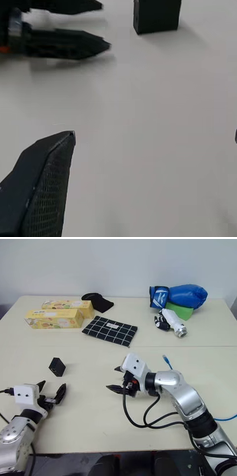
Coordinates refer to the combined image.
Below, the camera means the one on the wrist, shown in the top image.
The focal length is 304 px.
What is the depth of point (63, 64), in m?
0.273
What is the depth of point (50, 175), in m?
0.075
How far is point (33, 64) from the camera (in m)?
0.274
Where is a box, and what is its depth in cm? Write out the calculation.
Pixel: (158, 1)
Edges: (134, 2), (181, 3)
Apparent size = √((181 - 134)² + (3 - 2)²) = 47 px
True size ≈ 4.7 cm
Depth = focal length × true size / apparent size = 304 × 4.7 / 47 = 30.4 cm
